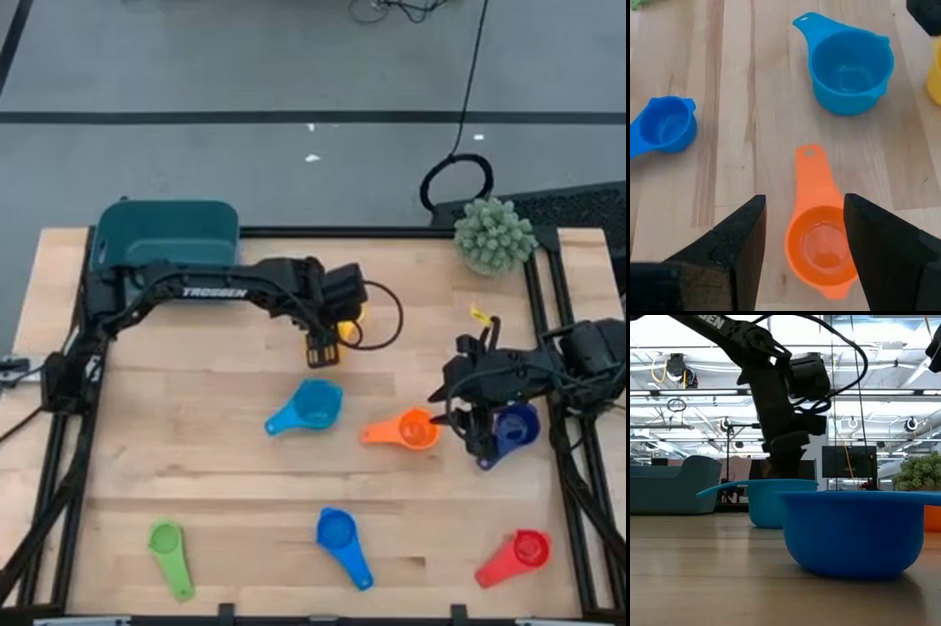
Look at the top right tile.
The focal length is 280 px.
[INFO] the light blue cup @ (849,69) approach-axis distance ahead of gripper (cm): 24.9
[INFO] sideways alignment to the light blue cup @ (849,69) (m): right: 0.074
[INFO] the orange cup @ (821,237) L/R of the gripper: right
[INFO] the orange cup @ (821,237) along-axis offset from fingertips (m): 0.129
